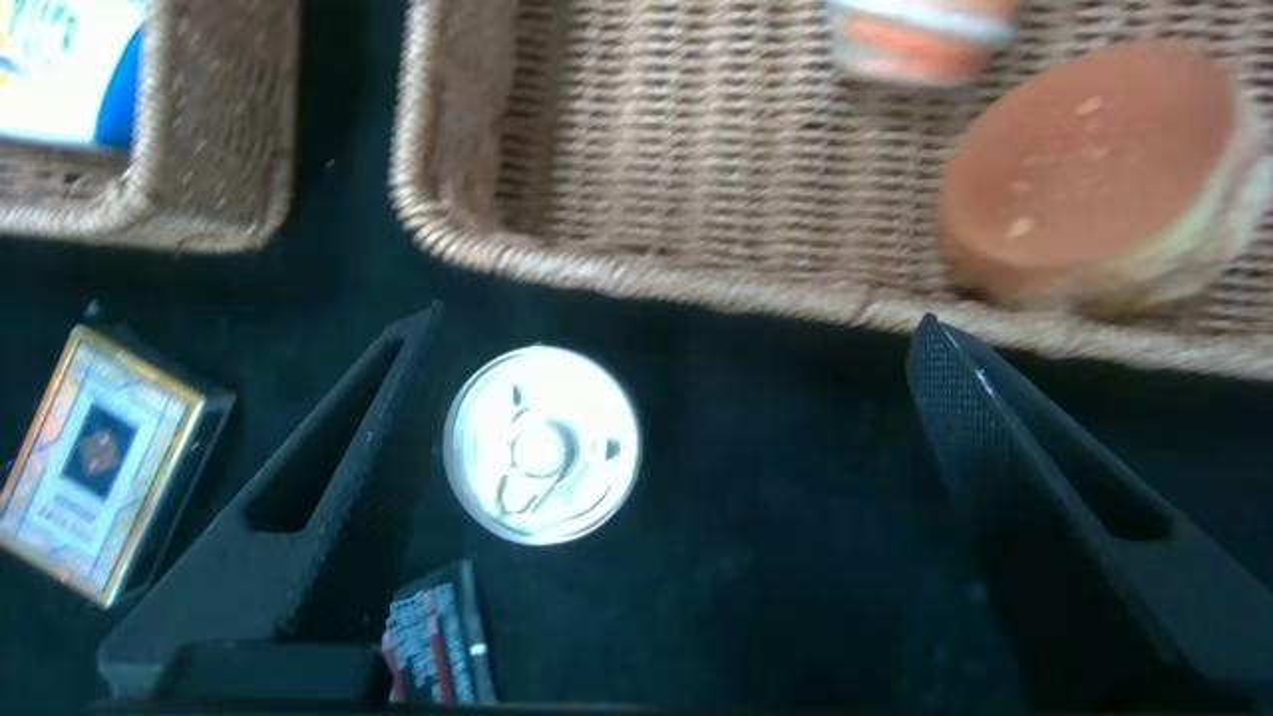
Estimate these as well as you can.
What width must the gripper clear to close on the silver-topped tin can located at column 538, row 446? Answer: Best guess: 6.6 centimetres.
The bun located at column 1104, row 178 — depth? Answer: Estimated at 16.7 centimetres.
